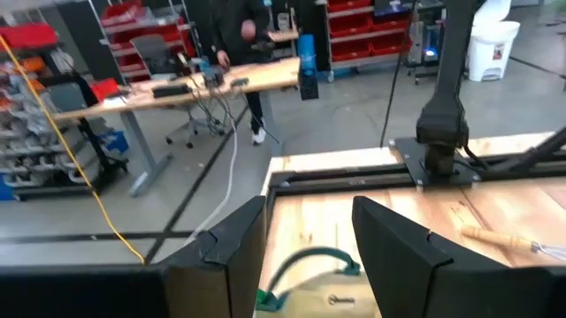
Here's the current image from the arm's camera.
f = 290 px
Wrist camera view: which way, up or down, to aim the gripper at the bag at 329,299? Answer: down
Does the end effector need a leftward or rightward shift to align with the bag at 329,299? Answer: right
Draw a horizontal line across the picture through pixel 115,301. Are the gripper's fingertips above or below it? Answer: above
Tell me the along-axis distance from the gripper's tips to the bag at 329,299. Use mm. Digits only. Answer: 135
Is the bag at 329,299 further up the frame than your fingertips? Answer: no
